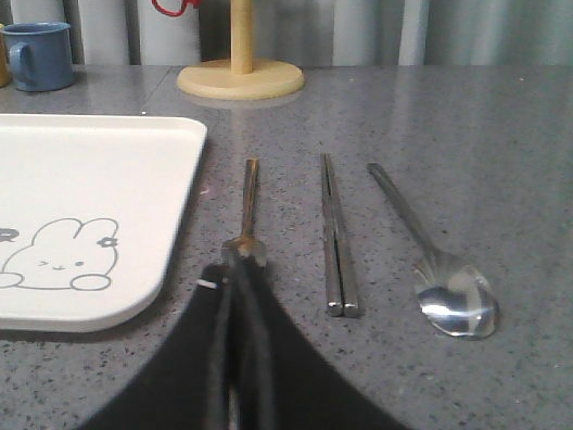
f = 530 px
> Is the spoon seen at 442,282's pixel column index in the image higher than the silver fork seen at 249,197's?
Yes.
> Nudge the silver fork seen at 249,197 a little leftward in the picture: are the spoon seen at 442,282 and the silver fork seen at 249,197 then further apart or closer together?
Further apart.
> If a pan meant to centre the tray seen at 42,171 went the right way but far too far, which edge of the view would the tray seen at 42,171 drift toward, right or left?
Right.
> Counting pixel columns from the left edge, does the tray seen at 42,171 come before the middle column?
Yes.
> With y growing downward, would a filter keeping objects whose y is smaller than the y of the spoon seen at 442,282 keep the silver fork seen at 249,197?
Yes.
